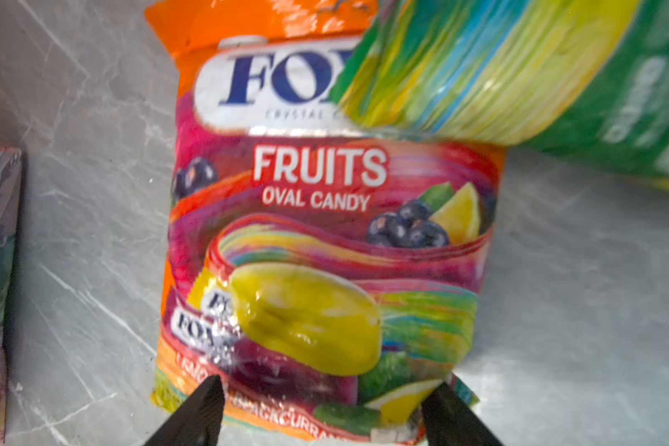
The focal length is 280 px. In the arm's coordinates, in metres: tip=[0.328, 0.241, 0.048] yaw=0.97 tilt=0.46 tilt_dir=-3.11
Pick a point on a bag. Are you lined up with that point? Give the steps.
Bag: at (332, 228)
Where the gripper would land: (345, 341)
Gap right in the image ≈ 0.003 m
Gap up in the image ≈ 0.053 m
Image right, in the arm's axes = (cos(yaw), sin(yaw)) = (cos(0.97), sin(0.97)) = (0.565, 0.825)
Image up, in the arm's axes = (-sin(yaw), cos(yaw)) = (-0.825, 0.565)
Move = gap right · image right + gap up · image up = 0.003 · (0.565, 0.825) + 0.053 · (-0.825, 0.565) = (-0.042, 0.032) m
New position = tip + move = (0.328, 0.241) + (-0.042, 0.032) = (0.286, 0.273) m
Distance to move = √((-0.042)² + 0.032²) = 0.053 m
Lined up (within 0.02 m)? 0.053 ≥ 0.02, so no
